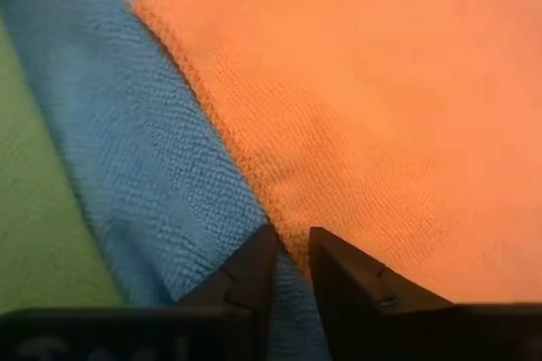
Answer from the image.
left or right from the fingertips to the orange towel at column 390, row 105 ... right
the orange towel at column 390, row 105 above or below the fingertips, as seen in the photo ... above
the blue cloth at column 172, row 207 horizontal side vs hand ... left
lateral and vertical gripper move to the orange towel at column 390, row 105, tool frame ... 4.2 cm right / 3.9 cm up
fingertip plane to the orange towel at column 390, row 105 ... 3.6 cm
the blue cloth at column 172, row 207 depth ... 8.8 cm
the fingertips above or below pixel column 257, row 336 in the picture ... above
